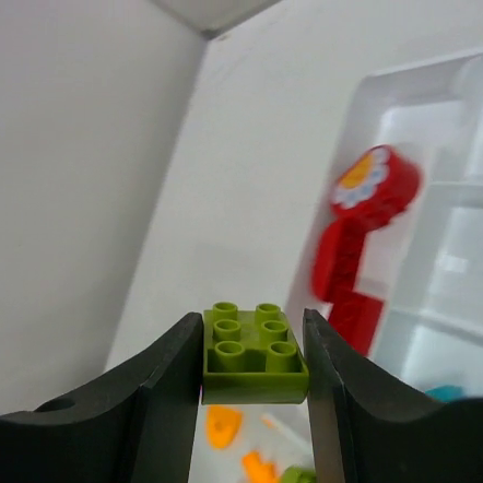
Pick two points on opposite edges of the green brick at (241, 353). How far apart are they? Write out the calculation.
Actual size ≈ 2.8 cm
Endpoints: (203, 353), (301, 353)
Apparent size = 301 − 203 = 98 px
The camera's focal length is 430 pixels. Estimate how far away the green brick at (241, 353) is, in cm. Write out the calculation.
Depth = focal length × actual size / apparent size = 430 × 2.8 / 98 = 12.3 cm
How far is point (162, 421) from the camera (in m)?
0.086
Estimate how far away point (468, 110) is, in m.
0.284
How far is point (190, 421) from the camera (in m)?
0.114
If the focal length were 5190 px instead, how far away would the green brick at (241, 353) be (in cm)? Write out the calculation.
Depth = focal length × actual size / apparent size = 5190 × 2.8 / 98 = 148.3 cm
